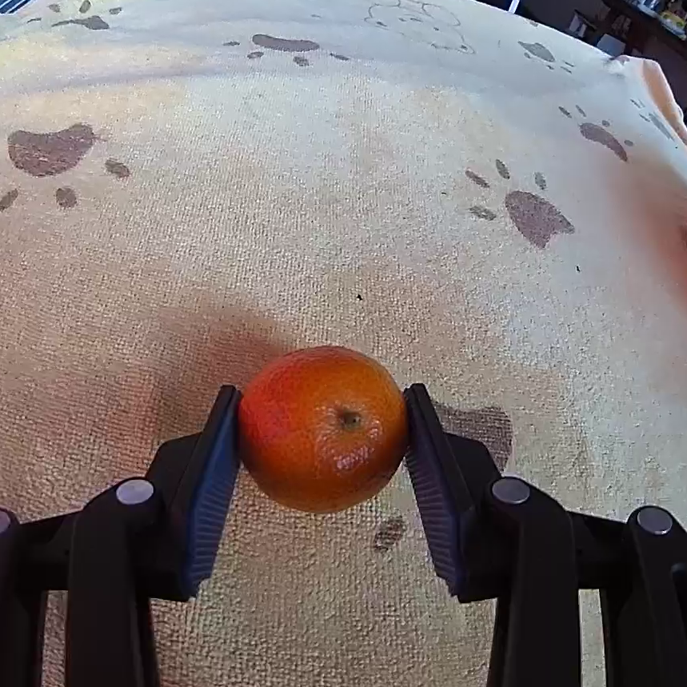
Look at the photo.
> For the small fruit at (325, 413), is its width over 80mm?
No.
